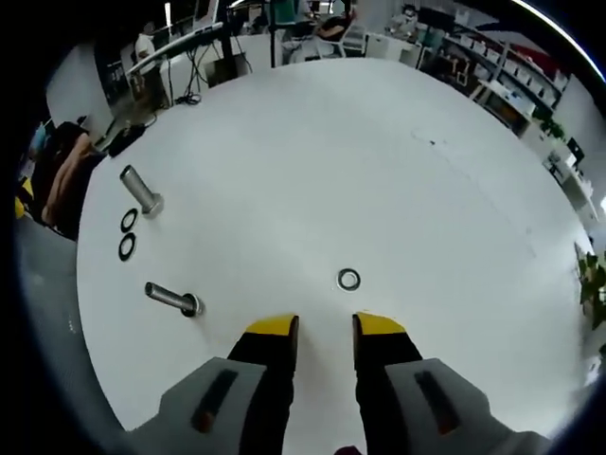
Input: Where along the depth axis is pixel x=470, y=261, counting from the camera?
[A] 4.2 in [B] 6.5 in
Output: B
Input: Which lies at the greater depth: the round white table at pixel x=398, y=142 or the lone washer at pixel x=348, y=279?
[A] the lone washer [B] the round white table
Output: B
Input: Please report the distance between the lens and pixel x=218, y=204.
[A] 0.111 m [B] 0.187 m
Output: B
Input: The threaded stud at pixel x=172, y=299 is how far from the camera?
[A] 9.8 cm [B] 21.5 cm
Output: A
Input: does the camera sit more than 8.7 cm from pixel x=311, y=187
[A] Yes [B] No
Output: A
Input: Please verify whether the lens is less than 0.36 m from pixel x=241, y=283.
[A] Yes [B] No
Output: A
